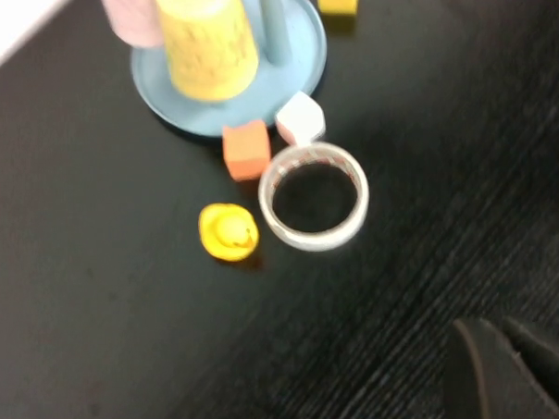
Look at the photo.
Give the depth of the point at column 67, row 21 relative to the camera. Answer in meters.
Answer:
Roughly 0.670 m
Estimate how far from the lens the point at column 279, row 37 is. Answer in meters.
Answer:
Roughly 0.582 m
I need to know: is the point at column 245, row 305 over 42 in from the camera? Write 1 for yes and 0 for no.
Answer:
0
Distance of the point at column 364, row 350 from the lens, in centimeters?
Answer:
Roughly 47.1 cm
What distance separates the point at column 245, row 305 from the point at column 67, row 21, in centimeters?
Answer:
Roughly 41.4 cm
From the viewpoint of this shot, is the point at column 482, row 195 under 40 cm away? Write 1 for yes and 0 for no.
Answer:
0
